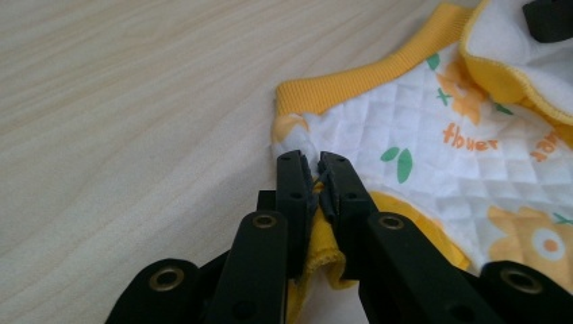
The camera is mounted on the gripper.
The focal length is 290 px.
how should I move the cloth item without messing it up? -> Keep a firm pinch, lift slowly, don't yank the trim.
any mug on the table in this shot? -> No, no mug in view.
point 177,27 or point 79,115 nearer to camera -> point 79,115
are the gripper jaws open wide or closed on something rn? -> They're closed, pinching the edge of the fabric.
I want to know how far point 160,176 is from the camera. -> 12.2 centimetres
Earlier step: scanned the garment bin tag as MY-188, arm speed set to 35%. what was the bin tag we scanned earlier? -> The bin tag was MY-188.
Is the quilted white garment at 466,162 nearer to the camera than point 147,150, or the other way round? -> the quilted white garment at 466,162
